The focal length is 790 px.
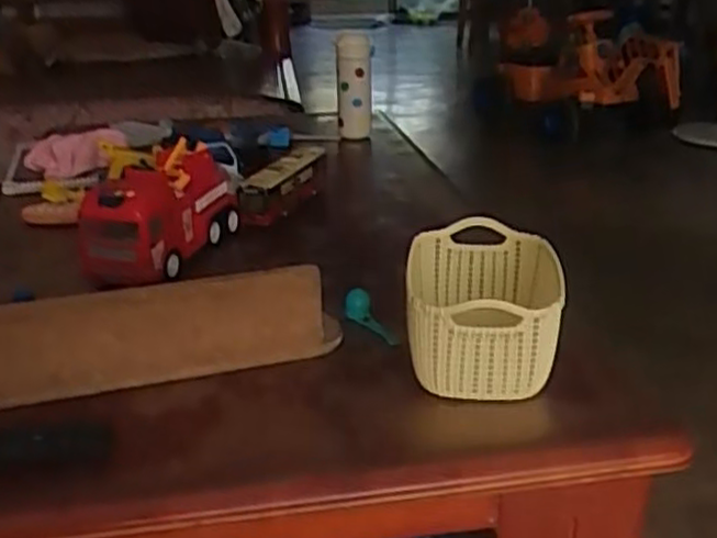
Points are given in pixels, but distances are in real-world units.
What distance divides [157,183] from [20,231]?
0.937ft

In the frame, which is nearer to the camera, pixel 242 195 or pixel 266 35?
pixel 242 195

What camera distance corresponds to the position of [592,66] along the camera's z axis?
267.1 centimetres

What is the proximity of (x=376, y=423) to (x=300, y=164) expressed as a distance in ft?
1.818

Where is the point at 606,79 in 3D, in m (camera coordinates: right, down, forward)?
(0.846, -0.645, 2.687)

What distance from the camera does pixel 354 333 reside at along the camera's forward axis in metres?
0.820

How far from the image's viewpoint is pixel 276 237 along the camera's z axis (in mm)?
1065

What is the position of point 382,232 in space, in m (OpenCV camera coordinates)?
(0.033, -0.050, 1.070)

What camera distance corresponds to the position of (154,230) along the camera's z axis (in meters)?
0.888

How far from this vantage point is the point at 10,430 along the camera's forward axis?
64.7 cm

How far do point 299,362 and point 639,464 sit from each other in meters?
0.318

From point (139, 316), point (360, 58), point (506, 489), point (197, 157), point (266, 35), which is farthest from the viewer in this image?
point (266, 35)

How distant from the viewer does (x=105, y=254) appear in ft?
2.935

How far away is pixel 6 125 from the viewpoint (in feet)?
6.663

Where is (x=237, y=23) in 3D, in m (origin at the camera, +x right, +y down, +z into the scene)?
(-0.396, -0.804, 2.580)

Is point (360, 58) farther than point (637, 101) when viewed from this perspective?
No

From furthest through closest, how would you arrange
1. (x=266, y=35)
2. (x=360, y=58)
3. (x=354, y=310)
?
1. (x=266, y=35)
2. (x=360, y=58)
3. (x=354, y=310)

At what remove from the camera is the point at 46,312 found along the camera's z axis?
0.685 m

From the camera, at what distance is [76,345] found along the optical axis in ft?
2.276

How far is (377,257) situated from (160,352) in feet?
1.245

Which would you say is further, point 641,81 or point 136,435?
point 641,81

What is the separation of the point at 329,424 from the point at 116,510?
189 millimetres

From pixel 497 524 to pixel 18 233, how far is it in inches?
31.67
